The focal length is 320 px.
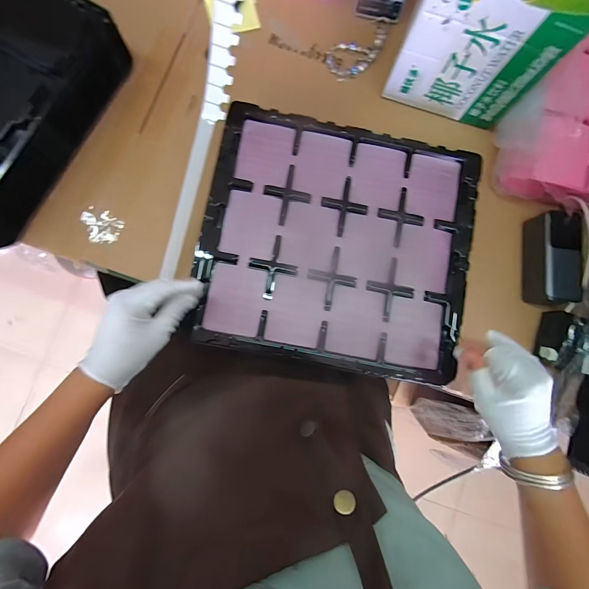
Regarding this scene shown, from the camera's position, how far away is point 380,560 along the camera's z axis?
20.2 centimetres

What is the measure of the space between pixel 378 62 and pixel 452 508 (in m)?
1.477

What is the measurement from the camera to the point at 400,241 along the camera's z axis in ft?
1.487

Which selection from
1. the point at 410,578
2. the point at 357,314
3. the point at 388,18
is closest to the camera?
the point at 410,578

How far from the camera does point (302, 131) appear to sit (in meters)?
0.456

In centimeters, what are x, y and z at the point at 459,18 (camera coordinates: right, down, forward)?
(19.1, -31.8, 37.0)

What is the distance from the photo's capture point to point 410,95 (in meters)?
0.490

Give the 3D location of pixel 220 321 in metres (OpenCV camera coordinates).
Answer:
(-0.099, 0.036, 0.429)

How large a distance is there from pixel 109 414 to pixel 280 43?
0.657 meters

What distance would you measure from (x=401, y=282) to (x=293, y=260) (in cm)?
15.3

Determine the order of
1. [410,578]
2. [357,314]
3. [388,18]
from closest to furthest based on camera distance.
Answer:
[410,578], [357,314], [388,18]

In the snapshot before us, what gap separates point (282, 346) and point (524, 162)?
42.2cm

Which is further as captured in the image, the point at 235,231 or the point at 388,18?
the point at 388,18

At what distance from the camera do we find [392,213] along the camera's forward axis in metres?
0.456

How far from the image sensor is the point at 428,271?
1.483ft

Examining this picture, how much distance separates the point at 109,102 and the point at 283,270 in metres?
0.367

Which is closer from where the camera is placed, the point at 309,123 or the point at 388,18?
the point at 309,123

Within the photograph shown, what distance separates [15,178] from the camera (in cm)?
40.4

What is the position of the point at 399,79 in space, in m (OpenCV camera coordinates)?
(0.154, -0.314, 0.468)

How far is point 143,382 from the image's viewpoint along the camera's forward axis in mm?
504

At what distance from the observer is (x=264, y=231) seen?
1.463 ft

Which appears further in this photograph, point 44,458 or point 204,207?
point 204,207

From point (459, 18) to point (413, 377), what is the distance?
434 mm
